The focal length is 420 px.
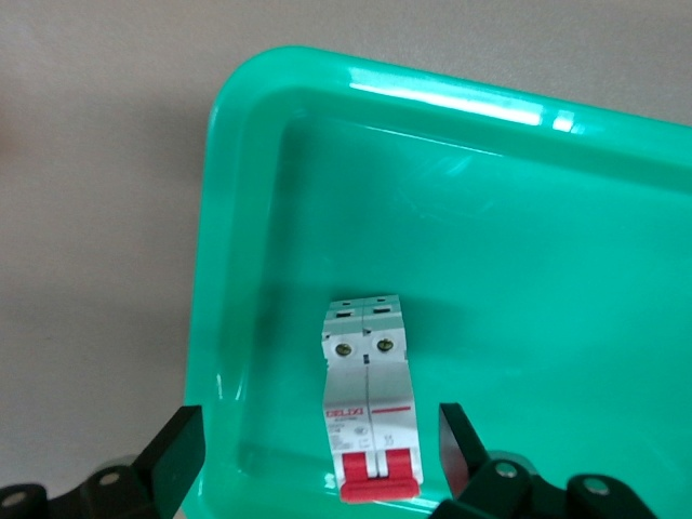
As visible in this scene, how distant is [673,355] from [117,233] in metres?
0.29

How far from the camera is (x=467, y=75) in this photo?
18.2cm

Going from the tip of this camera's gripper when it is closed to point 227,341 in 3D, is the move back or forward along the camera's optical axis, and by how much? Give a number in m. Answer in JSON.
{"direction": "forward", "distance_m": 0.044}

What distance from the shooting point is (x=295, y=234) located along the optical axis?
20.7 centimetres

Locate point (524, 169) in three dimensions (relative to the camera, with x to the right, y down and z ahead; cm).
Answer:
(8.1, -4.2, 19.2)

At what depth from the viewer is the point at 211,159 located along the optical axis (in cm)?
17.1

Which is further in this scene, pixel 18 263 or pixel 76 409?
pixel 76 409

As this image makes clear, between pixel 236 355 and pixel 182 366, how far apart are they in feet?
0.13

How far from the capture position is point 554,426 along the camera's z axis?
0.766 feet

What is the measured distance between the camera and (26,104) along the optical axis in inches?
7.66

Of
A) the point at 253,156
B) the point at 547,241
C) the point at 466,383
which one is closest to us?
the point at 253,156

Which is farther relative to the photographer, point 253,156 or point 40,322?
point 40,322

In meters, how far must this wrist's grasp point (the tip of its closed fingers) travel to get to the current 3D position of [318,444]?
0.10

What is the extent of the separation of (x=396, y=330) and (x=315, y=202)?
2.84 inches

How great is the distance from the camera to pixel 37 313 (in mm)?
228

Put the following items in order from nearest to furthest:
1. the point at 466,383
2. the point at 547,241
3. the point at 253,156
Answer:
the point at 253,156 → the point at 547,241 → the point at 466,383

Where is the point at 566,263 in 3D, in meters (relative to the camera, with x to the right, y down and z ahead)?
(0.107, 0.001, 0.204)

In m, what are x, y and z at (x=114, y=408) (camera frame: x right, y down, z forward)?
(-0.139, 0.087, 0.246)

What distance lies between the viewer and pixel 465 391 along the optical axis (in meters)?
0.23

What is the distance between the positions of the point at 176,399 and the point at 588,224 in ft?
0.79

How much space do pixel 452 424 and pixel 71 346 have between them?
0.21 meters

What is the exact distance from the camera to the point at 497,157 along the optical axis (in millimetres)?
191

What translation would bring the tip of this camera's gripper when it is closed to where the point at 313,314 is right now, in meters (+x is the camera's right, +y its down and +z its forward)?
(-0.008, -0.032, 0.056)

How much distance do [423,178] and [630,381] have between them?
158 millimetres

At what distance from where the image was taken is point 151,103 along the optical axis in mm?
192

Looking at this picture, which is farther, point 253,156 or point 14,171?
point 14,171

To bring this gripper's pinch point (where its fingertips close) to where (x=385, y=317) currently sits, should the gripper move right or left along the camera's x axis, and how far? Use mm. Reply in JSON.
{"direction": "right", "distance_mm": 27}
